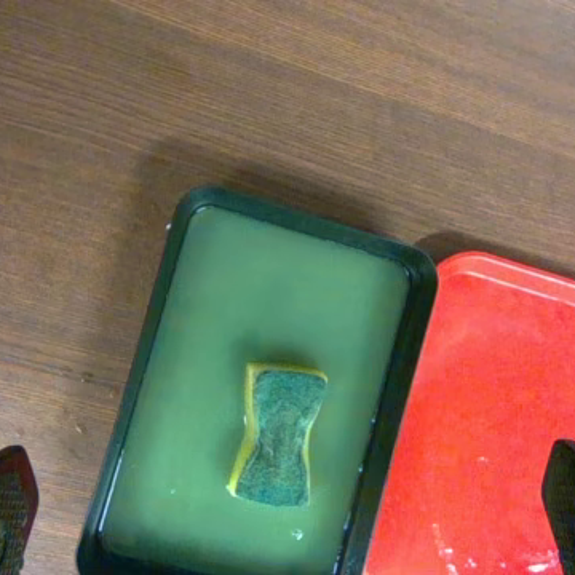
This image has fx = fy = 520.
Input: pointing at the sponge at (269, 479): required horizontal and vertical move
[m] Digits only. Positive means left and up.
Output: [0.02, -0.20]
Input: State whether the wet red tray at (556, 360) appears left or right of the gripper.
Output: right
Input: Determine the axial distance between the fingertips and the wet red tray at (556, 360). [m] Digits only.
Output: 0.28
